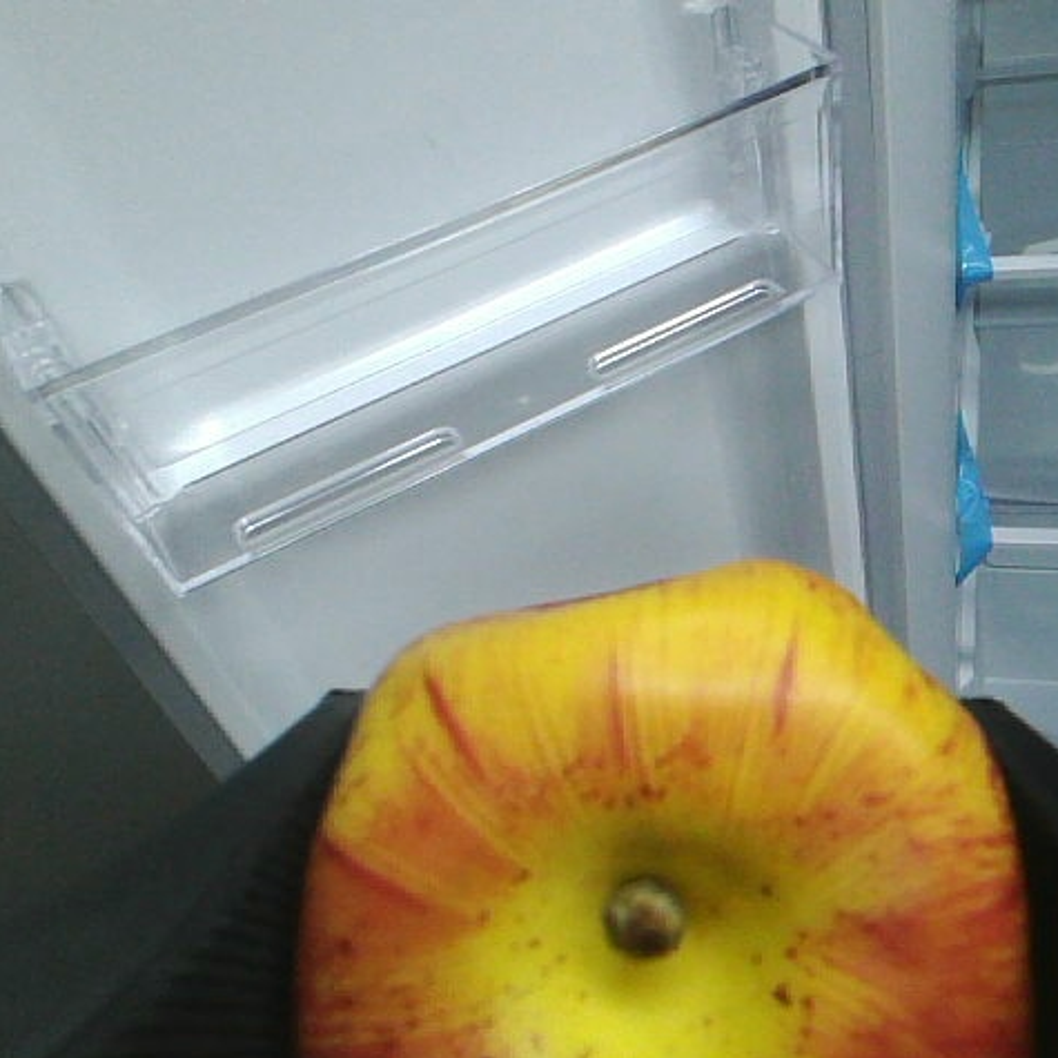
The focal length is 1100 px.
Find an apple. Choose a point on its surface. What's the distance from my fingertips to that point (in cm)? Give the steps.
Where the fingertips would meet: at (669, 770), depth ≈ 12.0 cm
Apple: at (680, 825), depth ≈ 8.7 cm
Forward = object depth − fingertip depth = 8.7 − 12.0 = -3.3 cm
Right of the fingertips ≈ 0.1 cm
Down from the fingertips ≈ -0.4 cm
Distance = √(forward² + right² + down²) = √((-3.3)² + 0.1² + (-0.4)²) = 3.3 cm
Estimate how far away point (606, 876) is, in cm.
8.9
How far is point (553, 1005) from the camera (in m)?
0.086
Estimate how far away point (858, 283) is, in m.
0.553
